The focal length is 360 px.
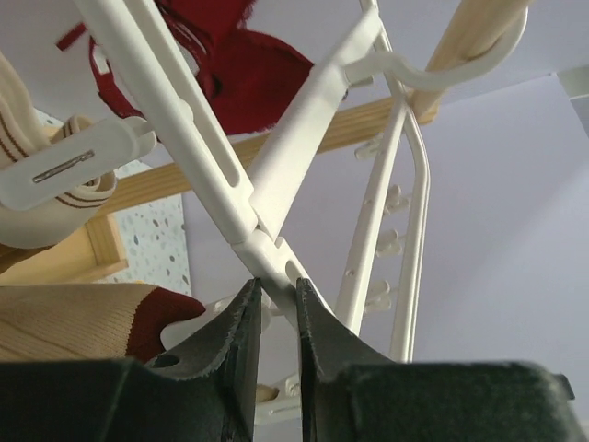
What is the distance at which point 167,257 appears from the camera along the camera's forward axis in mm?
820

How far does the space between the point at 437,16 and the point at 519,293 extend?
52.5cm

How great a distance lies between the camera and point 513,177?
74.0 cm

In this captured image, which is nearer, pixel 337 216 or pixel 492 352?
pixel 492 352

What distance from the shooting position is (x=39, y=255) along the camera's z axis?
50.9cm

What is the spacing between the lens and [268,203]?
5.70 inches

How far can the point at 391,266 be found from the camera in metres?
0.789

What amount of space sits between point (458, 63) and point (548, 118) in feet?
2.233

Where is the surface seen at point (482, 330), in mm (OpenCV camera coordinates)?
(357, 208, 697)

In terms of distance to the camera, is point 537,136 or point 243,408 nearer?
point 243,408

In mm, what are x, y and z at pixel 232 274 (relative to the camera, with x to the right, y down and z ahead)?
(-166, 124, 875)

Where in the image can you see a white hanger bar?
(221, 175)

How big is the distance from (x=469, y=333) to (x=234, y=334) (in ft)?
2.401

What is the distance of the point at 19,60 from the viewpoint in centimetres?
48.0

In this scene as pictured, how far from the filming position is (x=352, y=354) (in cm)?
7.5

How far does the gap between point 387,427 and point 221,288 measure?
87.9 centimetres

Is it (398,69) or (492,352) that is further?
(492,352)

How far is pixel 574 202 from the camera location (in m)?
0.702
